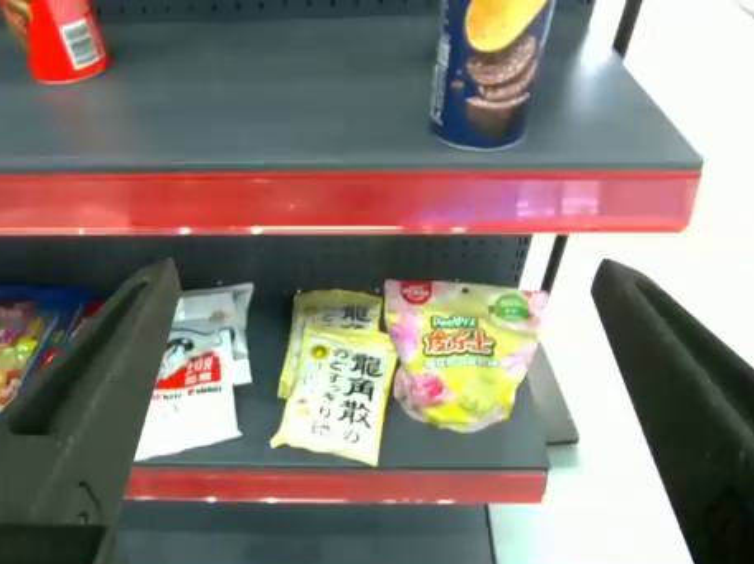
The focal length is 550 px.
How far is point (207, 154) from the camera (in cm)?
35.9
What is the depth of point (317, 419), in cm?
68.8
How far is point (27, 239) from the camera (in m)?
0.810
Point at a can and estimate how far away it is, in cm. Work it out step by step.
Location: (495, 30)
Endpoints: (434, 66), (533, 76)
Size in the image = sqrt((533 - 434)^2 + (76 - 66)^2) = 100 px
True size ≈ 5.8 cm
Distance = focal length * true size / size in the image = 550 * 5.8 / 100 = 31.9 cm
